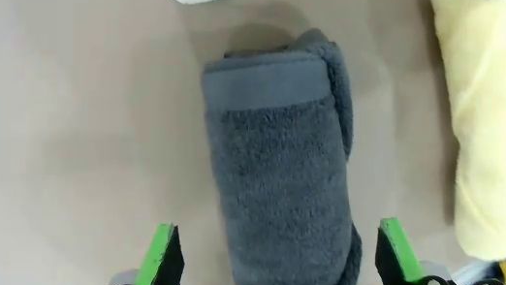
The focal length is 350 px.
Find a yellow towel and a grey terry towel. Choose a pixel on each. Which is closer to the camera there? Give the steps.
Yellow towel: pixel (489, 45), depth ≈ 20.7 cm
Grey terry towel: pixel (279, 107), depth ≈ 16.9 cm
Compare the depths: 16.9 < 20.7
Closer to the camera: grey terry towel
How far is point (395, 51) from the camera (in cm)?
25.7
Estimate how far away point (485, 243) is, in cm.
24.7
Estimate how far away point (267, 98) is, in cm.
16.8
